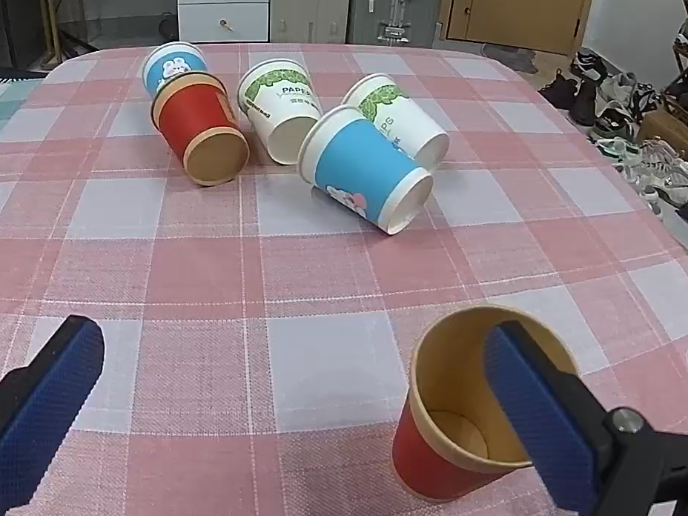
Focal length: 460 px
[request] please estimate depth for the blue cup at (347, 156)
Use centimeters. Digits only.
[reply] 32.4
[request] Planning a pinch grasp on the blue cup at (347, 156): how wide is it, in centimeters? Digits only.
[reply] 5.8
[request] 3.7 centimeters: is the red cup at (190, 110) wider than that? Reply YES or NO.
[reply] YES
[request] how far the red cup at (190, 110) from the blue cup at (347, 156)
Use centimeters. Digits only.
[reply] 13.8
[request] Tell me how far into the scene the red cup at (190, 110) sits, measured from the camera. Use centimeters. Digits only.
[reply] 36.9
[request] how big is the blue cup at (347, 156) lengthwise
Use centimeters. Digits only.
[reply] 10.0
